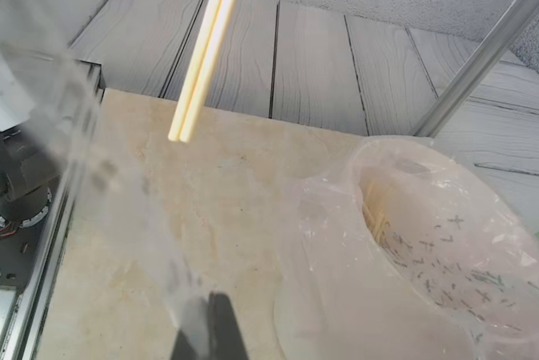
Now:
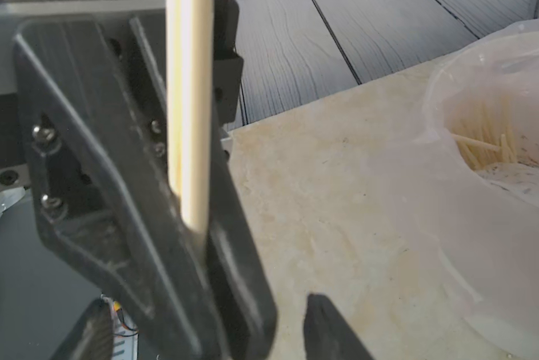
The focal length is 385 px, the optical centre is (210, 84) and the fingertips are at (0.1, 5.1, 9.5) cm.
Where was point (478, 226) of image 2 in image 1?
[352, 274]
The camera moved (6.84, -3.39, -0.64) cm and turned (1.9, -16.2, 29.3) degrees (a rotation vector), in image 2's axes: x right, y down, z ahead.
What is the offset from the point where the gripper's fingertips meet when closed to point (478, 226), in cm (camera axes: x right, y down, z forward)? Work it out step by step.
Match in image 1: (352, 274)
Lens distortion: small, but non-square pixels can throw off triangulation
Depth ~ 26.9 cm
Right of the camera ~ 18.7 cm
Down from the camera ~ 9.2 cm
From the fingertips = (right, down, depth) - fingertips = (18.7, 9.2, 26.9) - (0.1, 5.1, 9.5) = (18.6, 4.1, 17.4) cm
Between the fingers? no
